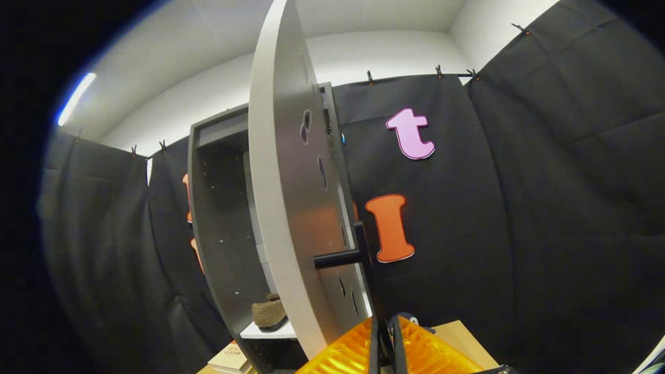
Which has the larger depth value, the point at (409, 274) or the point at (227, 193)? Tell me briefly. Answer: The point at (409, 274).
Quick one: the point at (527, 239) or the point at (385, 93), which is farther out from the camera? Tell me briefly. Answer: The point at (385, 93), it's more distant.
Can you tell how far the point at (414, 173) is from the camera? Give it in centimetres. Tell me briefly. Answer: The point at (414, 173) sits about 82.1 cm away.
Estimate depth: the point at (475, 323). Give it in centimetres. Tell me briefly. Answer: About 65.7 cm from the camera.
Need depth of the point at (241, 338) from the camera. Give it in centimetres. Tell me briefly. Answer: 43.8 cm from the camera.
